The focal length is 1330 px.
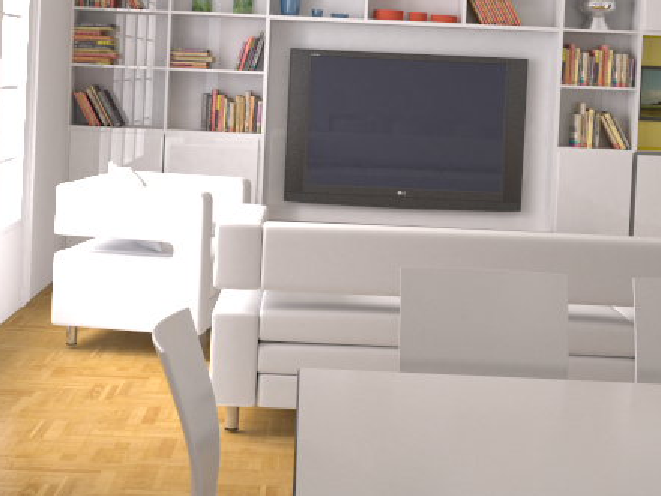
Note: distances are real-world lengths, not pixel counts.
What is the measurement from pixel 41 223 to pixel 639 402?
5.74m

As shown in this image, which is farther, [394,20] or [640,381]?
[394,20]

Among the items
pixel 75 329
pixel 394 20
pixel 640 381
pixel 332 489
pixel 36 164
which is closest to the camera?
pixel 332 489

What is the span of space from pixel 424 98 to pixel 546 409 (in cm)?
628

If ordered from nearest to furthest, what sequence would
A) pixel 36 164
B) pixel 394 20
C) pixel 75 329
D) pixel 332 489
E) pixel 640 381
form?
1. pixel 332 489
2. pixel 640 381
3. pixel 75 329
4. pixel 36 164
5. pixel 394 20

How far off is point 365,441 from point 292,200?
659 cm

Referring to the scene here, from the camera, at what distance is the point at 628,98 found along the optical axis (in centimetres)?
928

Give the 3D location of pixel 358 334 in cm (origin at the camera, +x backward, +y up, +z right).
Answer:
(-536, -34, 11)

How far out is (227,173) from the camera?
9076 mm

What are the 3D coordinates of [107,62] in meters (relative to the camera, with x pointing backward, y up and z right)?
(-9.03, 1.27, -1.53)

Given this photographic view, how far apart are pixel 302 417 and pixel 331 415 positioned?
66 millimetres

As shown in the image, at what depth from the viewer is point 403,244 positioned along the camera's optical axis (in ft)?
17.4

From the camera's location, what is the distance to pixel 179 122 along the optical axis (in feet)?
30.6

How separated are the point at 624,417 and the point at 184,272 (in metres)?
3.83

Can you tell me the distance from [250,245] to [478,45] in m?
4.43

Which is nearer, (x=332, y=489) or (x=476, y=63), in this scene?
(x=332, y=489)

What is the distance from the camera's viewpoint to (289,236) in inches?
208

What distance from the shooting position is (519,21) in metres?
9.03

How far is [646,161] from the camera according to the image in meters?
9.10

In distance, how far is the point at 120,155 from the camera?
9046 mm

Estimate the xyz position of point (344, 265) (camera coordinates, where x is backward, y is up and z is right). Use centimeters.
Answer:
(-531, -7, 6)

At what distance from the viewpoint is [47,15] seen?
8104mm
